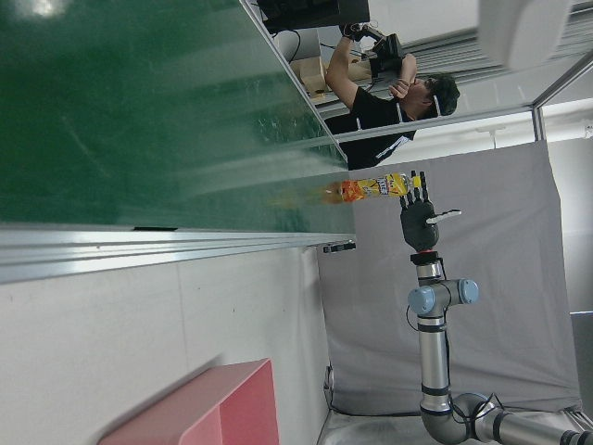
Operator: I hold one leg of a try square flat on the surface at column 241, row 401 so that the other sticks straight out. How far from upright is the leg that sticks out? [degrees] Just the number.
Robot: 87
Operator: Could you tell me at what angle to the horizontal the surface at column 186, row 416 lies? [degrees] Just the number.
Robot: 85
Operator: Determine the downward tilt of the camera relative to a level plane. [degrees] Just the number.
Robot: 12
